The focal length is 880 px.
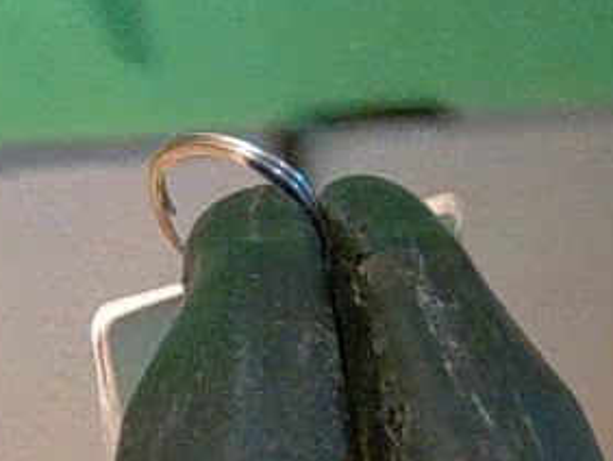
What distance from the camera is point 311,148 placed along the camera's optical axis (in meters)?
0.50

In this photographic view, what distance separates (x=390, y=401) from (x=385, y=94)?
424 millimetres

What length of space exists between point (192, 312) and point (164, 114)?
407mm

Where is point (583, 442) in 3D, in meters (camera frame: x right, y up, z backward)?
(0.020, -0.015, -0.067)

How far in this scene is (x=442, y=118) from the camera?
49.6 centimetres

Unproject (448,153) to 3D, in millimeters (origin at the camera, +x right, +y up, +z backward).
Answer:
(82, 45, -514)

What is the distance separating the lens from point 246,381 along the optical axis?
6.5 centimetres

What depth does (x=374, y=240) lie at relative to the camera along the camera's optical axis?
80 mm

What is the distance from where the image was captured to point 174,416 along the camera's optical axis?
6.4 cm

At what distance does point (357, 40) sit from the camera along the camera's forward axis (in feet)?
1.49

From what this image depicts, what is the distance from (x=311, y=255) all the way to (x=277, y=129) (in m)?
0.41

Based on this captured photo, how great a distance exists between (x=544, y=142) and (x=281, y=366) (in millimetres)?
476

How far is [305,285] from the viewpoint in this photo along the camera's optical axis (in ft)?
0.25

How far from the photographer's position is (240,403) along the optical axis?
0.207 feet

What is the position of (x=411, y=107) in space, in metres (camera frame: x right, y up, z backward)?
(0.058, 0.068, -0.488)

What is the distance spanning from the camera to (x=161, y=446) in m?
0.06

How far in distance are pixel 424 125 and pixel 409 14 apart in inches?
2.88

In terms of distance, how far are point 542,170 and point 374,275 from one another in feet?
1.56
